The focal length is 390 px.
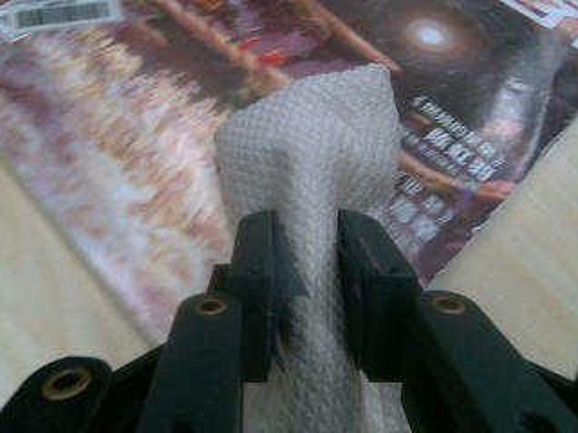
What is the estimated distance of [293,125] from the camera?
9.8 centimetres

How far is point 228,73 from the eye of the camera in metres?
0.145

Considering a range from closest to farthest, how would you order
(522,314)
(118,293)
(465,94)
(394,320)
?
(394,320) < (118,293) < (522,314) < (465,94)

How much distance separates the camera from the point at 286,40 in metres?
0.157

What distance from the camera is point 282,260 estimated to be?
8.9 cm

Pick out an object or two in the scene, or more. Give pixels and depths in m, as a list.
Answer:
- folded white paper towel (311, 154): 0.095 m

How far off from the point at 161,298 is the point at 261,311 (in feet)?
0.153

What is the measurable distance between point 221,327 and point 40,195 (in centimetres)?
8.6

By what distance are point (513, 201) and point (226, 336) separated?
13.1 cm

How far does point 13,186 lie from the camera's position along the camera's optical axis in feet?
0.391

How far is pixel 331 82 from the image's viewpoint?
0.351 feet

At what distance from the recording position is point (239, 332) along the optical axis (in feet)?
0.201

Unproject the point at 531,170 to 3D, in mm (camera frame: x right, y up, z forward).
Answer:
(95, 18, 157)

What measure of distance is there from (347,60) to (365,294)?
0.112 metres

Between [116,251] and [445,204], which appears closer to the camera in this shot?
[116,251]

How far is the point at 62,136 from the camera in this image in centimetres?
12.4

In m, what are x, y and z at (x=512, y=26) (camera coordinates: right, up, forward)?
(0.102, 0.088, 0.185)

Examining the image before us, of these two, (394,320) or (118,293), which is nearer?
(394,320)
